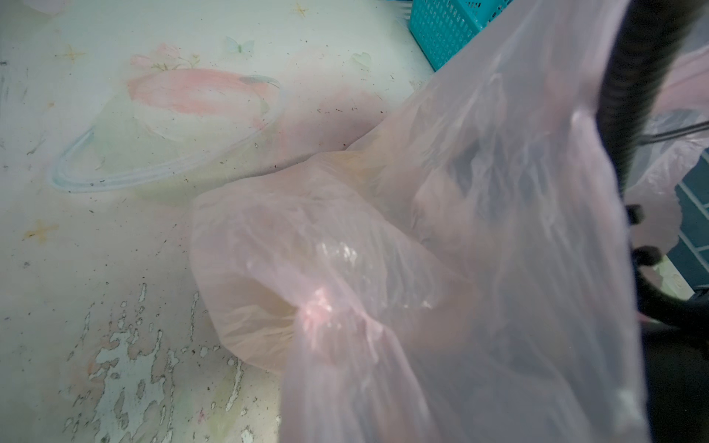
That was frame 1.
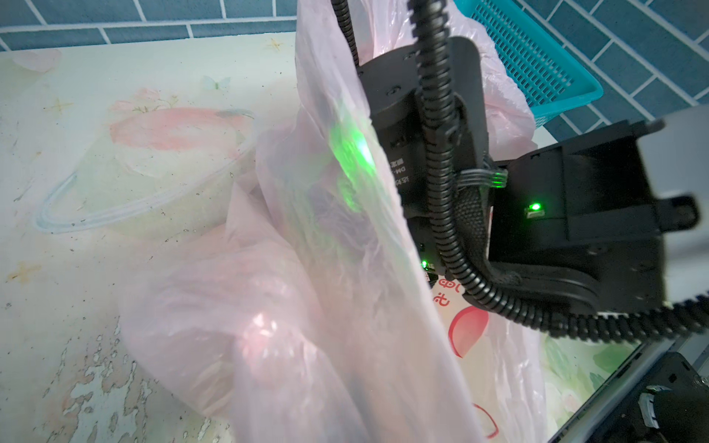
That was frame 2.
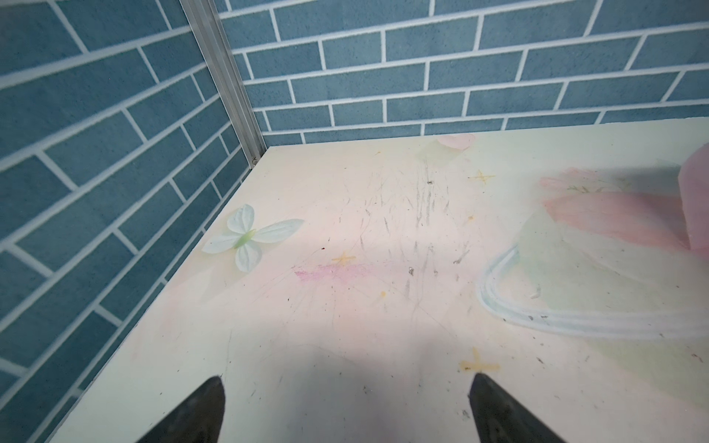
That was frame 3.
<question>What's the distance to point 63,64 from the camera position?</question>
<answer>232 mm</answer>
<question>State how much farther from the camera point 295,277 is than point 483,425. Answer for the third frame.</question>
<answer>153 mm</answer>
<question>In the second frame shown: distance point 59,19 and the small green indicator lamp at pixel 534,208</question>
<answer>623 mm</answer>
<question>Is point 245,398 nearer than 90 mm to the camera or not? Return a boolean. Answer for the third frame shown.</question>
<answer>False</answer>
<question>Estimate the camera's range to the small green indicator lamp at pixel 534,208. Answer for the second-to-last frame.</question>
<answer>108 mm</answer>
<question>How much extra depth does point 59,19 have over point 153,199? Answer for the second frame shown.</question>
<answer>66 mm</answer>
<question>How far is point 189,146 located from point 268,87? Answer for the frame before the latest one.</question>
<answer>159 mm</answer>
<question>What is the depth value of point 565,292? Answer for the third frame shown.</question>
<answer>192 mm</answer>
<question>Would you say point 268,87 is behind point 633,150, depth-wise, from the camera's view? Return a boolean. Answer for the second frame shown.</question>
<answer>True</answer>
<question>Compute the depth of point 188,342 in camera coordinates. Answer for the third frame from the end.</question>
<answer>230 mm</answer>
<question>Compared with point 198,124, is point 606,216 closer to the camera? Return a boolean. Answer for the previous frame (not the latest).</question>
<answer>True</answer>
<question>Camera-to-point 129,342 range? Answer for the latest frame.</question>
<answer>214 mm</answer>
